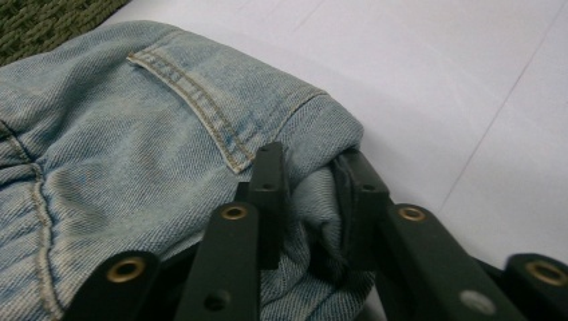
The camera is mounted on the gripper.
Operator: Checking: how far is the spot at pixel x=399, y=244 from my camera right now? Roughly is fine.
Robot: ~6 cm.
Operator: Could you figure out which of the spot at pixel x=402, y=79 and the spot at pixel x=354, y=146 is farther away?
Robot: The spot at pixel x=402, y=79.
Operator: what depth is the spot at pixel x=95, y=122 at
Roughly is fine.
Robot: ~12 cm.
Operator: How far from the spot at pixel x=399, y=244 is the spot at pixel x=354, y=146? Roughly is fine.
Robot: ~4 cm.
